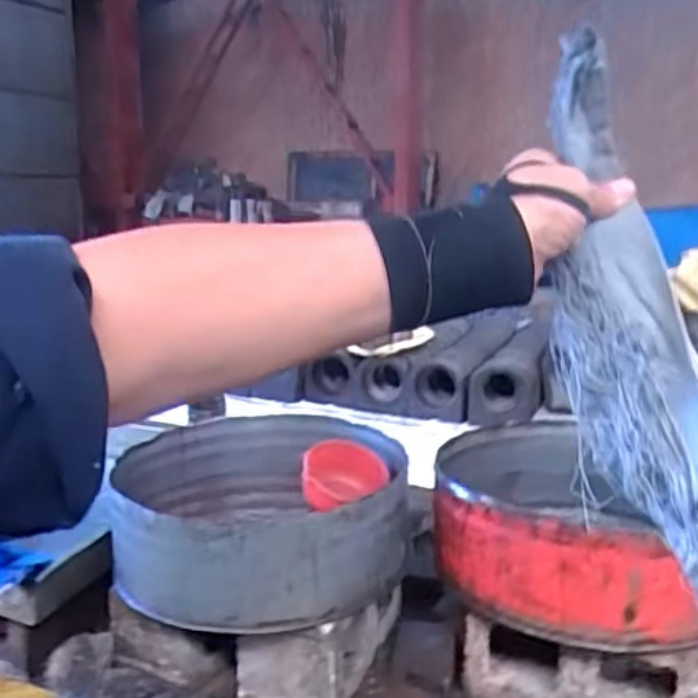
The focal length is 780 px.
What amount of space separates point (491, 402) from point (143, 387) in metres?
2.616

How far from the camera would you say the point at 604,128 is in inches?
18.45

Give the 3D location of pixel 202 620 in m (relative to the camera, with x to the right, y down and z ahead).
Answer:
(-0.240, 0.443, 1.260)

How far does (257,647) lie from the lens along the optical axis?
1.303 m

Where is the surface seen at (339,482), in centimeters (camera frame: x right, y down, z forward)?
(-2.0, 28.3, 164.8)

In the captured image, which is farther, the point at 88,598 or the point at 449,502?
the point at 88,598

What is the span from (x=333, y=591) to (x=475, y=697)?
1.103ft

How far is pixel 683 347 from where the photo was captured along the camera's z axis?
1.344 feet

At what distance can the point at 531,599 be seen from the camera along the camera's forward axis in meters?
1.204

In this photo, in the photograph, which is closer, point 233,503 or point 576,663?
point 576,663

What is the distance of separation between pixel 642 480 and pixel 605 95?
0.739 ft

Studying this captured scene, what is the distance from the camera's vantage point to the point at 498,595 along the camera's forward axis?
1239 mm

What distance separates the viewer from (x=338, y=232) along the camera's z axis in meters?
0.390

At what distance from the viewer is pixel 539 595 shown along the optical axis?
119.6 cm

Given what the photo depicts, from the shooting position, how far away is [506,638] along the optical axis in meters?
1.444

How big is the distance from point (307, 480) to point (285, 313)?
120.0 cm

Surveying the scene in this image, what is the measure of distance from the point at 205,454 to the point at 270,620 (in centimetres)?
58.2

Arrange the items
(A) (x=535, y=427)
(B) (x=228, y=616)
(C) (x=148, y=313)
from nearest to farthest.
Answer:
(C) (x=148, y=313)
(B) (x=228, y=616)
(A) (x=535, y=427)

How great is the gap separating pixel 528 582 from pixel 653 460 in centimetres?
84.6

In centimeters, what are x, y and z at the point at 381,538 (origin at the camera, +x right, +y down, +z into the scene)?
(5.7, 32.7, 133.7)

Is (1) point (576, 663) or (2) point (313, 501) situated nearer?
(1) point (576, 663)

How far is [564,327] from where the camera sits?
457 millimetres

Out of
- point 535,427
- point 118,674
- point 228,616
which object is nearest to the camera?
point 228,616
